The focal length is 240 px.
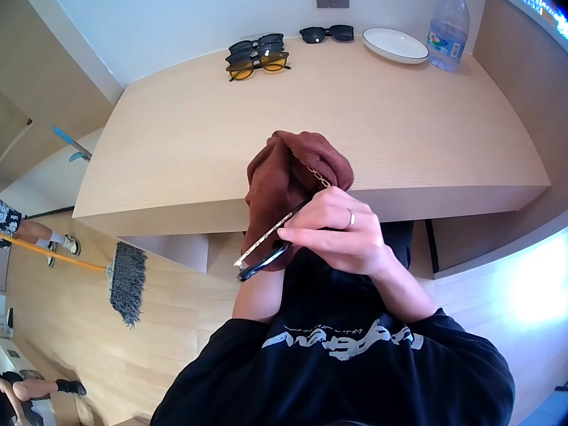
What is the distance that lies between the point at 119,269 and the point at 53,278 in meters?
0.856

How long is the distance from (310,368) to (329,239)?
146 millimetres

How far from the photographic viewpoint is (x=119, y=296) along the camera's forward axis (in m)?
1.014

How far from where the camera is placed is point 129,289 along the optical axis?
1043mm

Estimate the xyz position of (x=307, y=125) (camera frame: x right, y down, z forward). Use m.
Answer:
(0.049, -0.180, 0.456)

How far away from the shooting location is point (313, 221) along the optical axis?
20.6cm

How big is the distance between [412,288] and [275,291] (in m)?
0.207

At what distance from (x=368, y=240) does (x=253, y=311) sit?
9.18 inches

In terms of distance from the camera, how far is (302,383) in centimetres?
18.8

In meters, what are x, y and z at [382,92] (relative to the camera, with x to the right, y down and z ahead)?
(0.218, -0.260, 0.428)

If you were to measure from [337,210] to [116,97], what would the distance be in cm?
75.3

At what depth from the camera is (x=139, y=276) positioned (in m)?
1.083

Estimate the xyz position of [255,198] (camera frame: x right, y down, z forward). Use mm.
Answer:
(-34, -17, 278)

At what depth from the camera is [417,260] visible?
3.264ft

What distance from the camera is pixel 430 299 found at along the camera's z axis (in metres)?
0.313

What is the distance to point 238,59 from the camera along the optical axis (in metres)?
0.479

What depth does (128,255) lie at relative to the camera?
1129 millimetres
